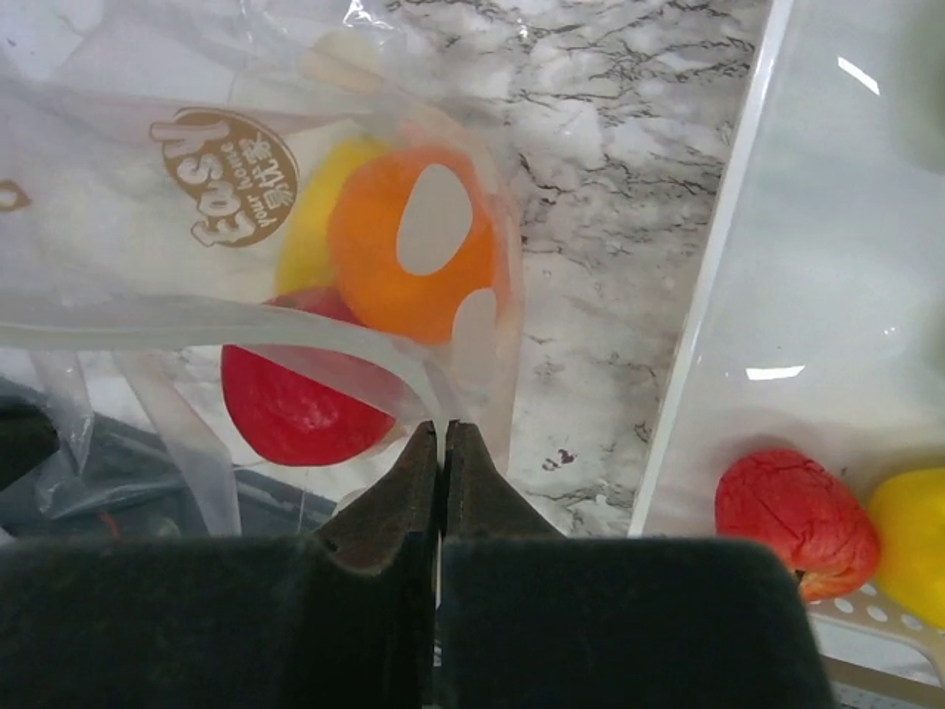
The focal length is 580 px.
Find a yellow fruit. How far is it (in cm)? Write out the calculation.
Pixel: (907, 505)
Edges: (906, 473), (906, 607)
Size in pixels = 607 - 473 = 134 px
Real size ≈ 5.8 cm
Distance = focal length × real size / size in pixels = 580 × 5.8 / 134 = 25.1 cm
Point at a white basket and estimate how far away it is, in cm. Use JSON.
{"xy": [812, 346], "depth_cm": 26.9}
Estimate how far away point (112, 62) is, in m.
0.314
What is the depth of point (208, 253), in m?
0.331
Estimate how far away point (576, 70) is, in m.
0.255
